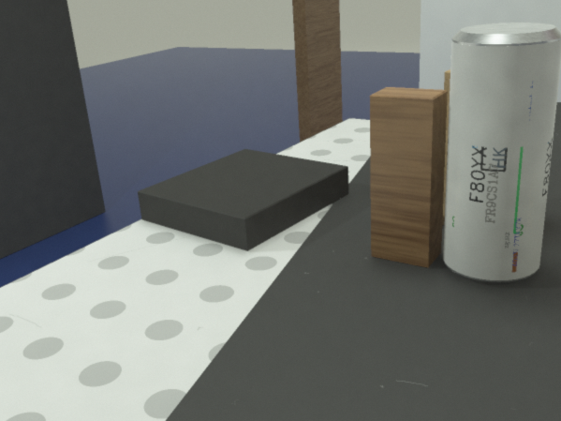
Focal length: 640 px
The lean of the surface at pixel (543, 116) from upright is 0°.
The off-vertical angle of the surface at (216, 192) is 90°.
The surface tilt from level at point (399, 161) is 90°.
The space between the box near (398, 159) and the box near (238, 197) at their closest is 6.9 centimetres.
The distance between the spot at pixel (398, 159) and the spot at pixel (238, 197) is 12.6 centimetres.
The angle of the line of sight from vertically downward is 68°.
